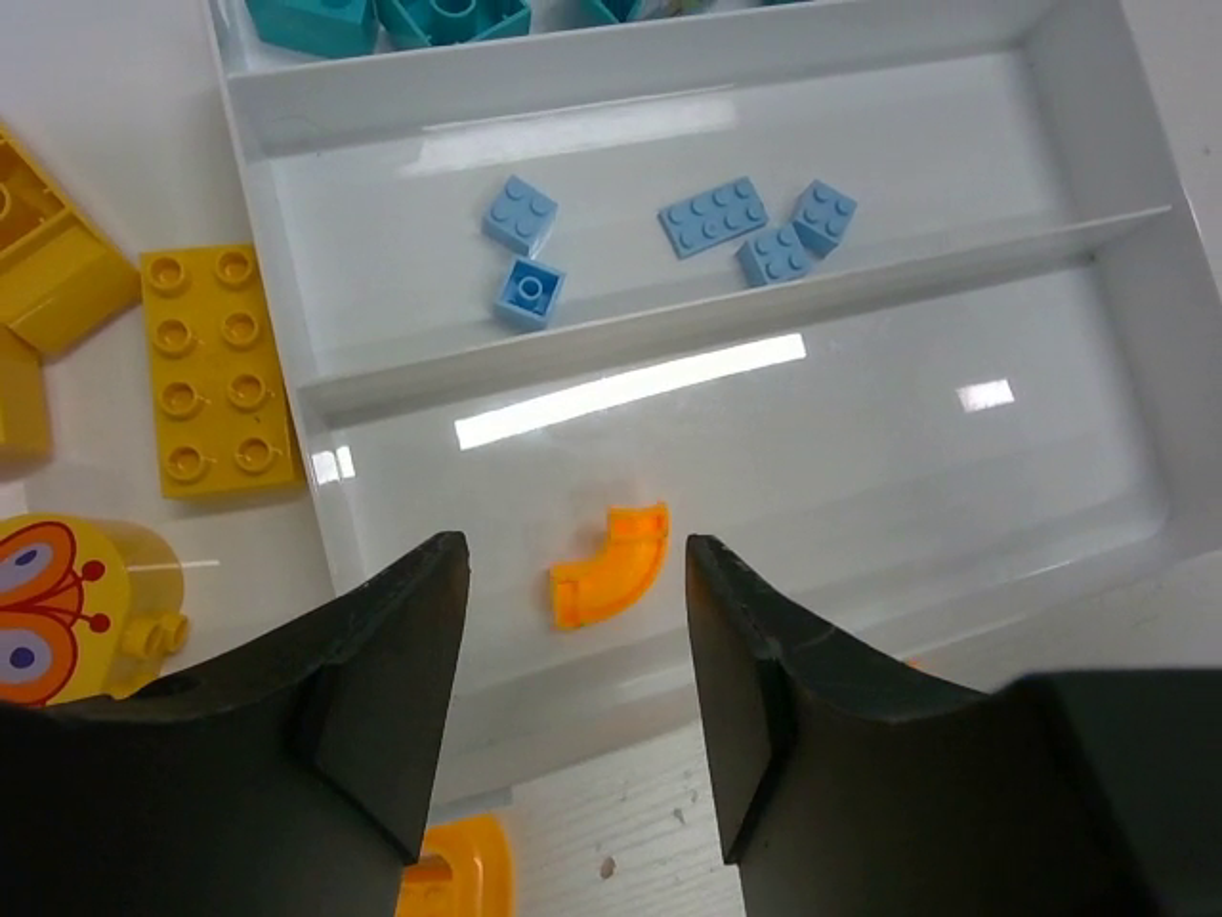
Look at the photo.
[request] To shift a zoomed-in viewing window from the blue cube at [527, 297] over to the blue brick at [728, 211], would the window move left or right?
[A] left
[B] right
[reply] B
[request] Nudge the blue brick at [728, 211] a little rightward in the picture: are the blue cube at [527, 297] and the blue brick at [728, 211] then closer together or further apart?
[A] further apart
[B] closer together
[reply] A
